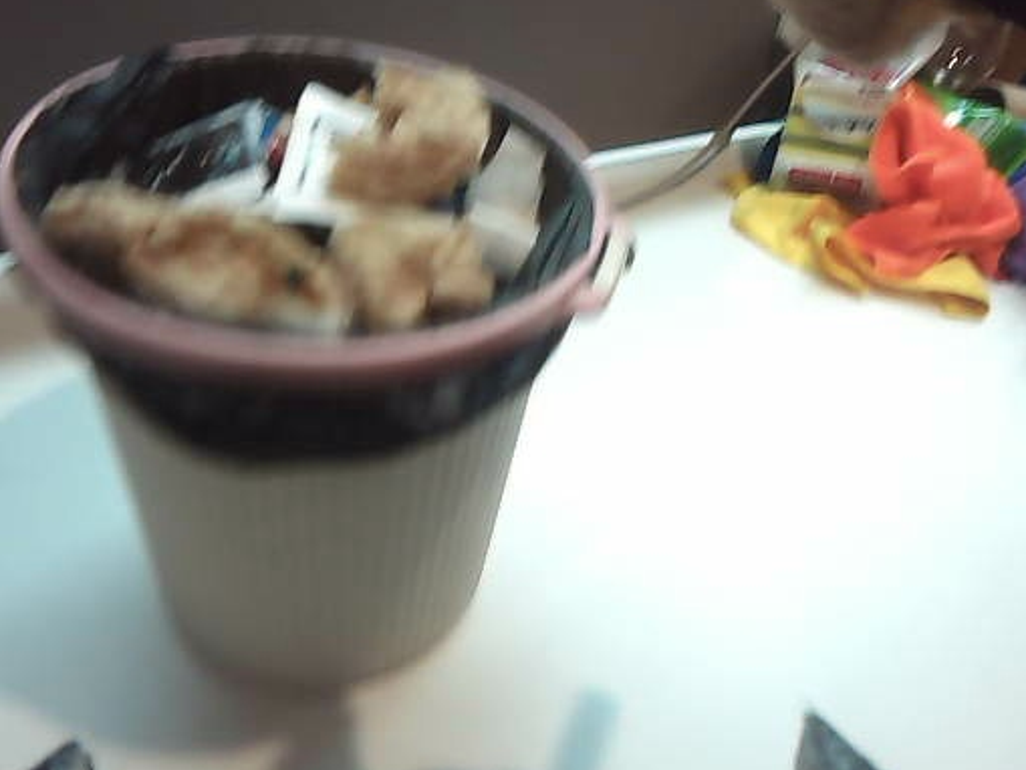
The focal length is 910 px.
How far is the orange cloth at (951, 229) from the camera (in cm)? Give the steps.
Real size ≈ 17.4 cm
Endpoints: (870, 154), (996, 270)
Size in pixels = √((996 - 870)² + (270 - 154)²) = 171 px
Depth = focal length × real size / size in pixels = 910 × 17.4 / 171 = 92.6 cm
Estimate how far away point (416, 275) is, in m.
0.35
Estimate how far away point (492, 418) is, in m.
0.38
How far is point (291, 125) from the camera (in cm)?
44.1
